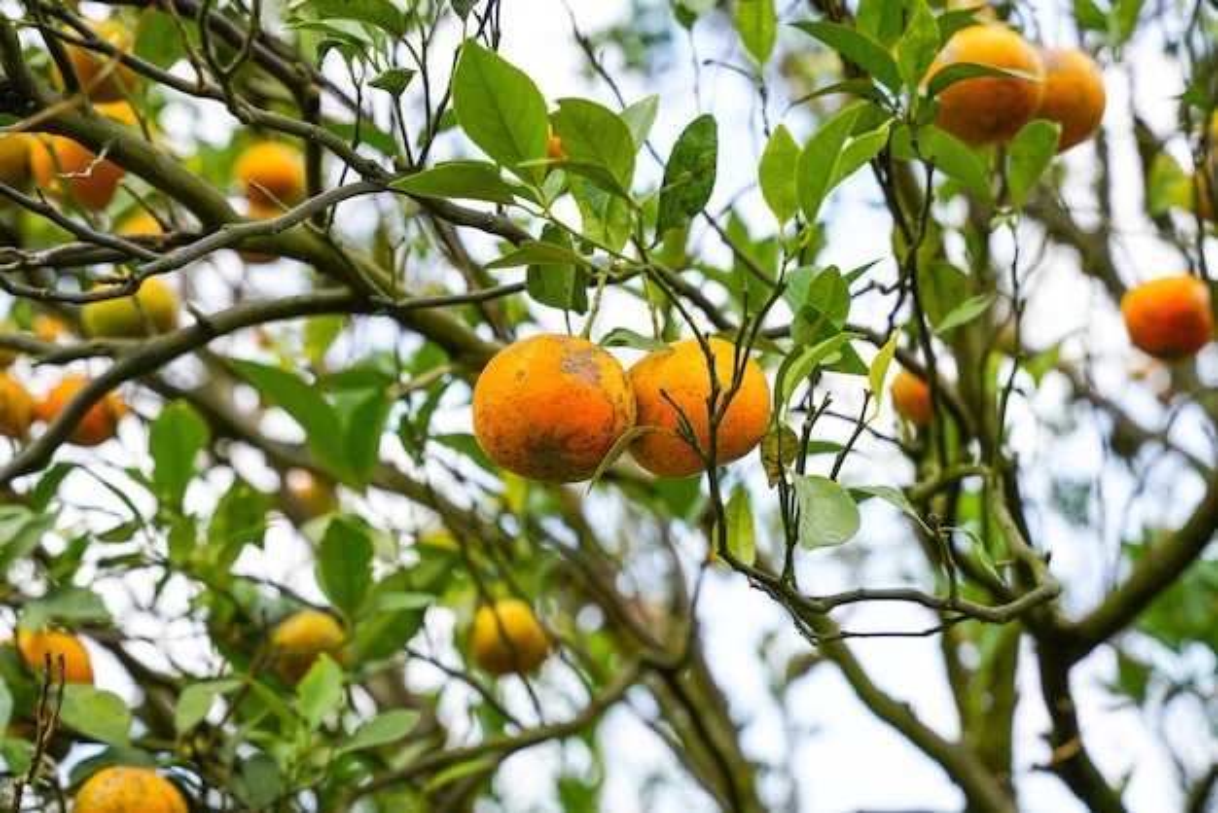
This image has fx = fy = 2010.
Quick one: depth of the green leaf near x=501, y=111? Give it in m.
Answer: 0.823 meters or so.
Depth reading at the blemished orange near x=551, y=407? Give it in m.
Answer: The blemished orange near x=551, y=407 sits about 0.826 meters away.
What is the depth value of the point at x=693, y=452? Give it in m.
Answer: About 0.861 meters from the camera.
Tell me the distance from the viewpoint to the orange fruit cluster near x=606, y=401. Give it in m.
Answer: It's roughly 0.836 meters from the lens.
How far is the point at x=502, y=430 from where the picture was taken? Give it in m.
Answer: Somewhere near 0.839 meters.
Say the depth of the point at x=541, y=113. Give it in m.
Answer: 0.826 meters.
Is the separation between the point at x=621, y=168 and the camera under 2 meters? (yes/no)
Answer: yes
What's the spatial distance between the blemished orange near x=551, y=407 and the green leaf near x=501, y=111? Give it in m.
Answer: 0.123 meters
